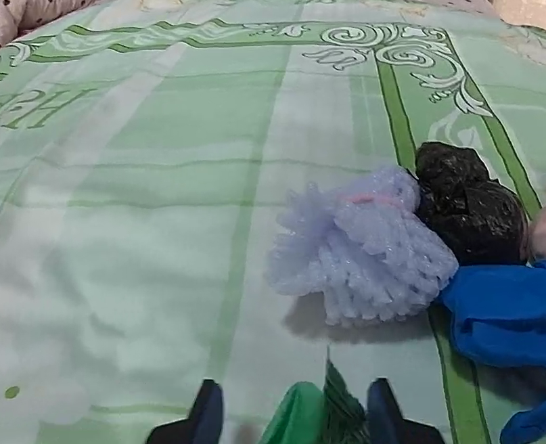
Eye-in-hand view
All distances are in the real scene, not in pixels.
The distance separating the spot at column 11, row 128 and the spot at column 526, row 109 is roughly 0.49m.
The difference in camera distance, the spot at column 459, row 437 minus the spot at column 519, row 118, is -0.19m.
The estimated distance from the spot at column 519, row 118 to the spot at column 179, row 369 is 0.34m.
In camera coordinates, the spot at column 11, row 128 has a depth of 0.35m.
